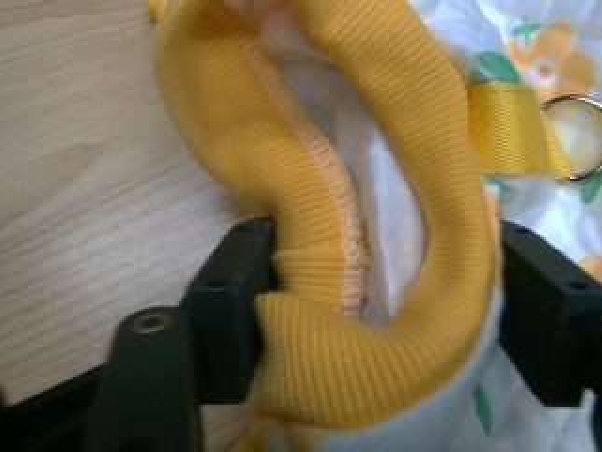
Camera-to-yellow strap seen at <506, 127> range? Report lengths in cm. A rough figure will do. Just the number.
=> 8
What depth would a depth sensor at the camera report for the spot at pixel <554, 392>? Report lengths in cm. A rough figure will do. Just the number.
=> 7
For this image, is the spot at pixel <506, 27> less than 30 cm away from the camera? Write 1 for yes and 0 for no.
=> 1
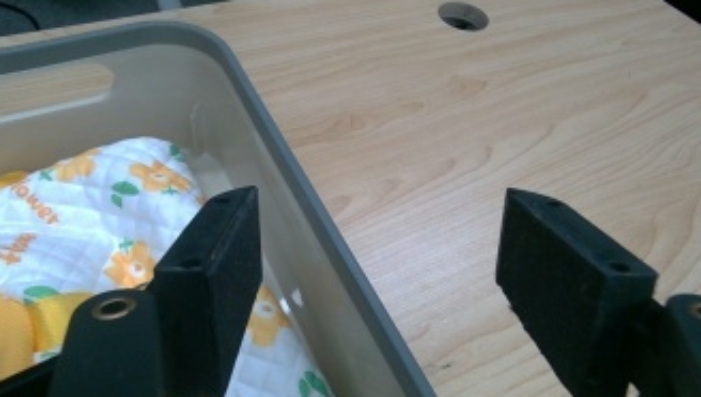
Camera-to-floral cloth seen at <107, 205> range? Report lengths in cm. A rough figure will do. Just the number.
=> 22
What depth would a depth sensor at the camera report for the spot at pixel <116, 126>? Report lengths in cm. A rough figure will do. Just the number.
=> 25
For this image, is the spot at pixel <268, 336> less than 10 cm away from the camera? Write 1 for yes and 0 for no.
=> 0
